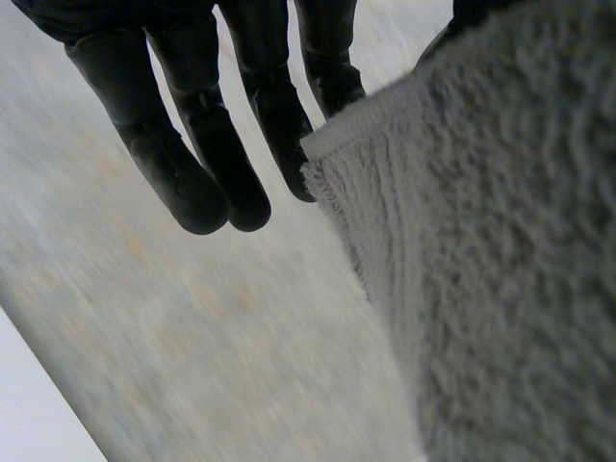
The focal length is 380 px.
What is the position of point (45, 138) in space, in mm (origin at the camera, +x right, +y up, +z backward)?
(-458, 168, -652)

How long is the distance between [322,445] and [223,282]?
317 mm

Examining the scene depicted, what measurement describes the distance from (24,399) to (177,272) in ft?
0.890

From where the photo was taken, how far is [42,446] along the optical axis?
50.3 centimetres

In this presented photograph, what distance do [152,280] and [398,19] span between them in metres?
0.687

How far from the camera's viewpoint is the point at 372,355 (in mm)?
651

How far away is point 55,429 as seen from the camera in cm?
53.5

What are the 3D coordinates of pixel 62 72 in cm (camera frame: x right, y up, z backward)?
(-44.1, 28.9, -66.9)

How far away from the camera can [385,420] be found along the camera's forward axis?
638mm

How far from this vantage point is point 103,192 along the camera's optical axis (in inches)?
25.51

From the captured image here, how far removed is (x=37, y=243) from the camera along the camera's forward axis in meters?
0.627

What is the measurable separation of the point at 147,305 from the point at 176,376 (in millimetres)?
127

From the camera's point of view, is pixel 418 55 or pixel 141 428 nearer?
pixel 141 428

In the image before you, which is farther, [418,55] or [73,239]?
[418,55]

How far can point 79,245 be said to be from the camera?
63.2 centimetres

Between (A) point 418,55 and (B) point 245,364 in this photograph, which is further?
(A) point 418,55

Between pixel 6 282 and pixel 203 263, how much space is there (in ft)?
1.046

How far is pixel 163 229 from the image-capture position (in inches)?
25.53

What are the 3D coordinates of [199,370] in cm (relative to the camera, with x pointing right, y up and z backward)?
(-18.0, -22.5, -62.2)

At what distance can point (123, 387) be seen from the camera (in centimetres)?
60.7

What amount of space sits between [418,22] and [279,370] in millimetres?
720
